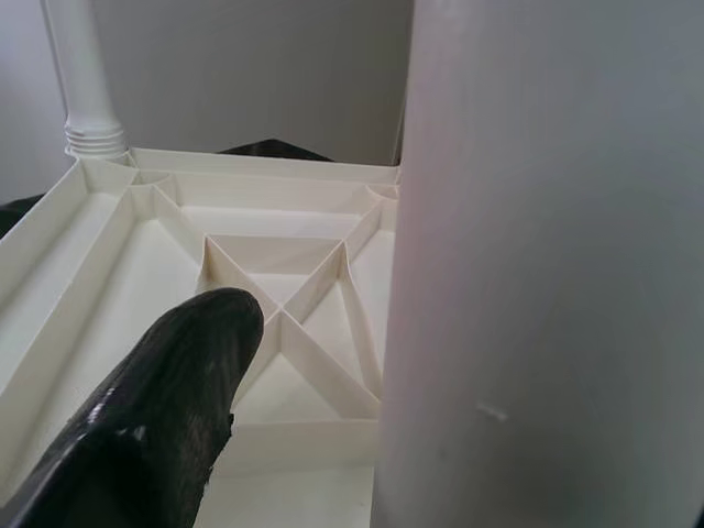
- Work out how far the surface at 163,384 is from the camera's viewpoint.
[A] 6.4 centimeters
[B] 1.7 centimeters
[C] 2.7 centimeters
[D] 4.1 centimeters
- A
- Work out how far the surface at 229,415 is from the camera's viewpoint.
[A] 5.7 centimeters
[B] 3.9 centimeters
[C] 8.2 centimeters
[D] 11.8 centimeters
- C
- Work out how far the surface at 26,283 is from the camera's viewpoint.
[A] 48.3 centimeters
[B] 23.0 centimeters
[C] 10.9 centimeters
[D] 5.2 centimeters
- B
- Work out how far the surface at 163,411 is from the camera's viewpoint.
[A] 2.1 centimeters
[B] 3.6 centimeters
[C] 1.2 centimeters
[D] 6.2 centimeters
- D
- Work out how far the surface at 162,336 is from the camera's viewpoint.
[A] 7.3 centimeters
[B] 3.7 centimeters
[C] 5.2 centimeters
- A
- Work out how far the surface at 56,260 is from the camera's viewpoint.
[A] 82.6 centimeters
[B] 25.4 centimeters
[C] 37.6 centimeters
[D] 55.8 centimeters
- B
